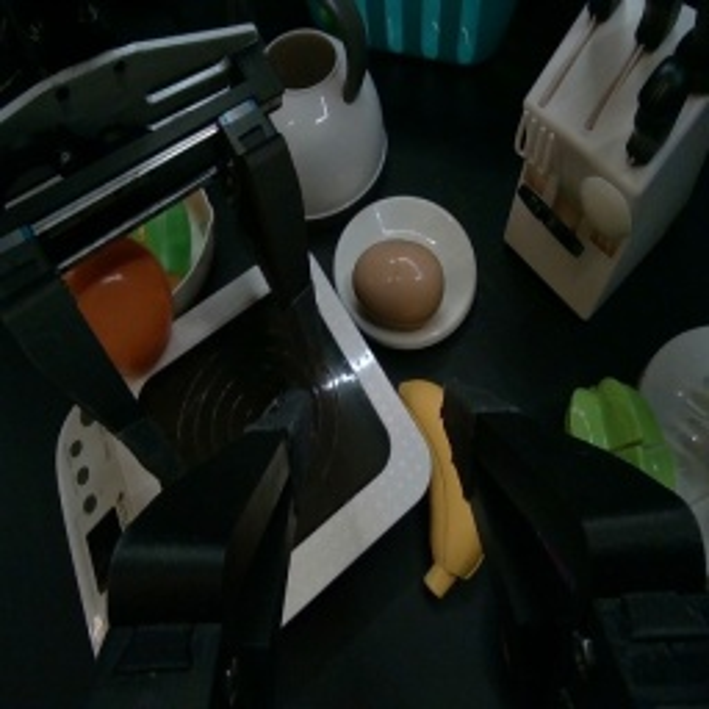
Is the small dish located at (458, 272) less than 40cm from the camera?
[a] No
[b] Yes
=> [b]
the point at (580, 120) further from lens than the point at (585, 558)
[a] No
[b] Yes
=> [b]
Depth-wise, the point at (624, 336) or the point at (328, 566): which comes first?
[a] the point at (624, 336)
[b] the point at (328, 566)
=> [b]
